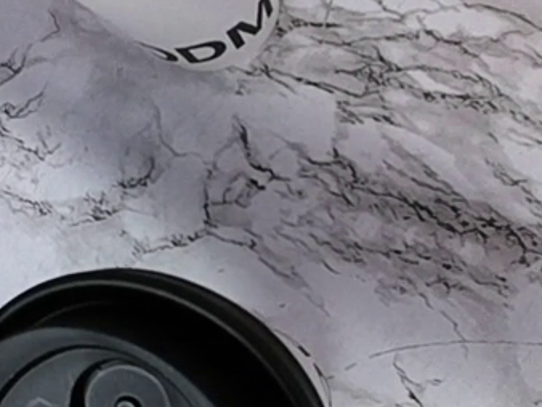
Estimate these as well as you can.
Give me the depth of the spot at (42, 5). 26.8 cm
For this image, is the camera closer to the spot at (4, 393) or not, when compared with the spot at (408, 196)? yes
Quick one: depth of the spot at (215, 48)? 21.0 cm
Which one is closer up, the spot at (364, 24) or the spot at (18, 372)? the spot at (18, 372)
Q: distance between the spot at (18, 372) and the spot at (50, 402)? 0.8 cm
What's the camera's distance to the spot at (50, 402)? 8.7 cm
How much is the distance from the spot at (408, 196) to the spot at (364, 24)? 7.5 cm
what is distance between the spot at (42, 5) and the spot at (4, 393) 24.1 cm
